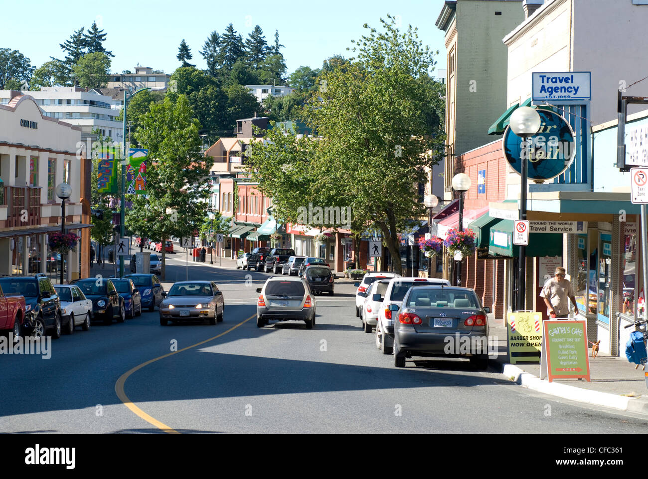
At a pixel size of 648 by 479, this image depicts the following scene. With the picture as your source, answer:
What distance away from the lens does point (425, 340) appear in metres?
14.9

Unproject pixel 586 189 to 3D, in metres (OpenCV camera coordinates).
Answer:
(5.98, -1.13, 18.42)

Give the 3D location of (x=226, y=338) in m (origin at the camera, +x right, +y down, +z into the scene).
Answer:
(-2.56, 2.59, 21.28)

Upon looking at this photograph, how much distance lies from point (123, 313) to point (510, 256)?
14.0m

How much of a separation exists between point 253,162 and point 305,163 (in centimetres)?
726

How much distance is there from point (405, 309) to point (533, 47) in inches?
520

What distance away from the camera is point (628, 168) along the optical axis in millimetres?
14469

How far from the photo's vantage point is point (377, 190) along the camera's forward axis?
41.8 meters

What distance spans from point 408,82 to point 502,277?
678 inches

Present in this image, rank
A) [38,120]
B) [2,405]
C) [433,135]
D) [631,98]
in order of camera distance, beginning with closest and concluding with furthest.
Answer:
[2,405] < [631,98] < [38,120] < [433,135]

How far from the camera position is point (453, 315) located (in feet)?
49.2

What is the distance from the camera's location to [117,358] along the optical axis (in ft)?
54.2

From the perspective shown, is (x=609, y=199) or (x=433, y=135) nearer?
(x=609, y=199)

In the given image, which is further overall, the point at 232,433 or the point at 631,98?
the point at 631,98

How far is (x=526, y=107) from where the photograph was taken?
1552 cm

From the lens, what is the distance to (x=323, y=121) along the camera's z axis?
46.2m

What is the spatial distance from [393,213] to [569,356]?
31.4 meters

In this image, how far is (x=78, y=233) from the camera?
144 ft

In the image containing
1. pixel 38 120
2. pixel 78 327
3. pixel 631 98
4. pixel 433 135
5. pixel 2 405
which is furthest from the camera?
pixel 433 135

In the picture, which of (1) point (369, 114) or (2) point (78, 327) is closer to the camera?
(2) point (78, 327)

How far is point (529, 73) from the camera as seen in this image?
25.5 metres

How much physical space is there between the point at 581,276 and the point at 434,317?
6088 millimetres

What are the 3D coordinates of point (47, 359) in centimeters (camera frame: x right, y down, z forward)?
(-555, 240, 1625)
